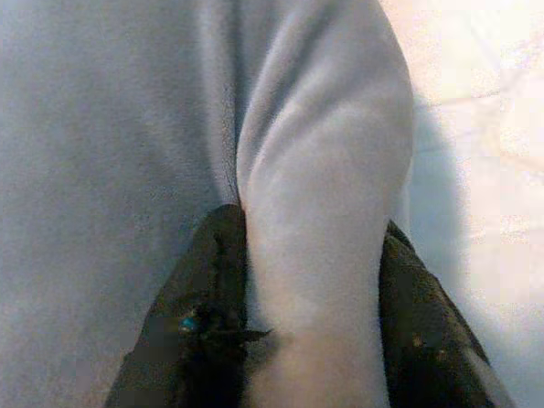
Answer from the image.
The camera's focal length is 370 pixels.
the point at (194,146) observed depth: 10 centimeters.
the point at (222,170) depth estimate: 10 centimeters.
range to the point at (64,34): 10 centimeters.
distance the point at (340,343) to the point at (222,170): 6 centimeters.
larger camera distance the point at (119,120) or the point at (340,343): The point at (119,120).
the point at (145,68) distance from the point at (64,34): 2 centimeters.
the point at (92,295) depth value: 8 centimeters.
the point at (145,68) depth estimate: 10 centimeters.
